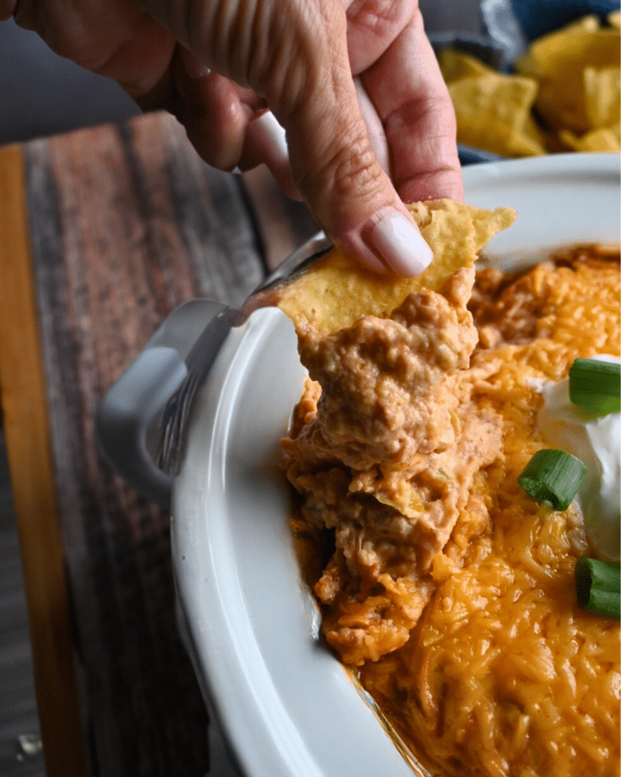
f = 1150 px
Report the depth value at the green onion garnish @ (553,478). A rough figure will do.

31 centimetres

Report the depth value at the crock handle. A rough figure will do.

37 centimetres

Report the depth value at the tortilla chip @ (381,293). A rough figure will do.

31 centimetres

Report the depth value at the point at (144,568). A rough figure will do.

46 centimetres

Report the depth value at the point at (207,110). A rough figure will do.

41 centimetres

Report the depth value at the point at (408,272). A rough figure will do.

30 centimetres

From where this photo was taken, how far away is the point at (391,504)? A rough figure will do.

30 centimetres

